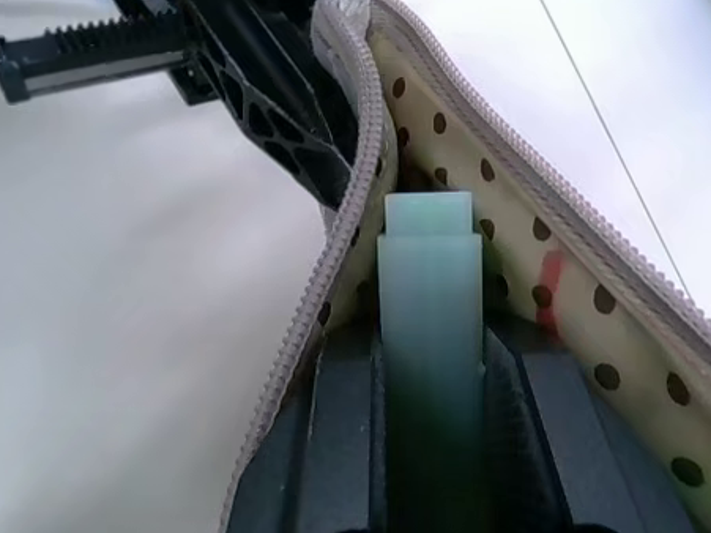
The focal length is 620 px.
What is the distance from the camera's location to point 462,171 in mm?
104

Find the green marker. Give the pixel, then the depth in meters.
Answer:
(434,314), 0.087 meters

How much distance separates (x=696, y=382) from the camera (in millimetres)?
69

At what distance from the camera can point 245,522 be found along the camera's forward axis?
6.1 centimetres

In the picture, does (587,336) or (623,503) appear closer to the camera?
(623,503)

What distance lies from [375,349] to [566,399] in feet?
0.08

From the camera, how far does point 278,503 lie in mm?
62

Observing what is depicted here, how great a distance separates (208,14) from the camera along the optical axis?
0.14m

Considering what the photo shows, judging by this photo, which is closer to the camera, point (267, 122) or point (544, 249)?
point (544, 249)

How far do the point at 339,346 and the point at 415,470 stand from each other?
2.0 cm

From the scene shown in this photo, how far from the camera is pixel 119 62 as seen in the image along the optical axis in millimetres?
149

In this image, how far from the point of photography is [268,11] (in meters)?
0.14

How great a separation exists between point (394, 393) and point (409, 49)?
6.2 cm

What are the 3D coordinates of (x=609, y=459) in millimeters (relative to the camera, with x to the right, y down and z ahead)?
(26, 20, 62)

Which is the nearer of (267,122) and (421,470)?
(421,470)

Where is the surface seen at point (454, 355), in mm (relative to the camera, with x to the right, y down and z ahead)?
(14, 13, 87)

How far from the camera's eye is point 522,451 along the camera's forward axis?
0.07m

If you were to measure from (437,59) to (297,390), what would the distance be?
2.45 inches
